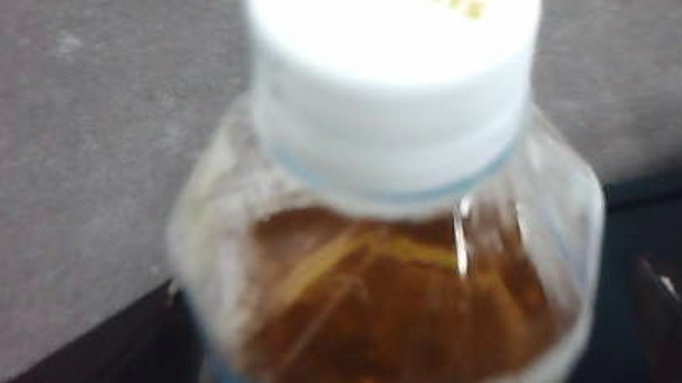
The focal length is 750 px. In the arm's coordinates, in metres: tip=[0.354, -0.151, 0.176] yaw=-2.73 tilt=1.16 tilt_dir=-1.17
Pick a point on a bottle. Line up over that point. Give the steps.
Bottle: at (385, 233)
Spot straight below the gripper: (431, 284)
Offset right in the image: about -0.006 m
Offset up in the image: about -0.011 m, after correcting for the viewing angle (in raw pixels, the point is above the landing spot)
Image right, in the arm's axes = (cos(yaw), sin(yaw)) = (cos(-2.73), sin(-2.73)) = (-0.916, -0.400)
Image up, in the arm's axes = (-sin(yaw), cos(yaw)) = (0.400, -0.916)
Move = offset right * image right + offset up * image up = -0.006 * (-0.916, -0.400) + (-0.011) * (0.400, -0.916) = (0.001, 0.012) m
Target = tip + move = (0.354, -0.151) + (0.001, 0.012) = (0.355, -0.139) m
Length of the move = sqrt(0.001^2 + 0.012^2) = 0.012 m
Lined up already (within 0.02 m)? 0.012 < 0.02, so yes
